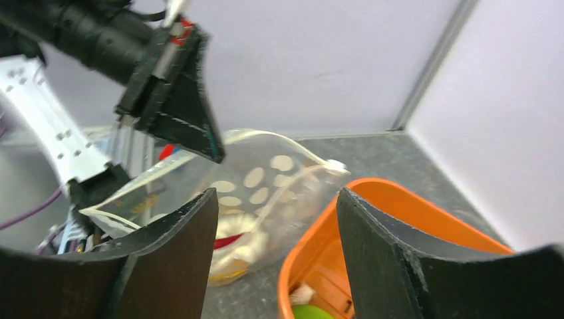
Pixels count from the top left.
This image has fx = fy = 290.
camera range to pixel [209, 205] (mm): 127
3D dist pixel [84, 99] to pixel [547, 193] (mm): 961
sensor-to-pixel [442, 86] distance (mm): 765
distance between pixel [209, 205] and pixel [442, 86] (mm): 820
viewer distance to pixel [84, 99] (mm): 611
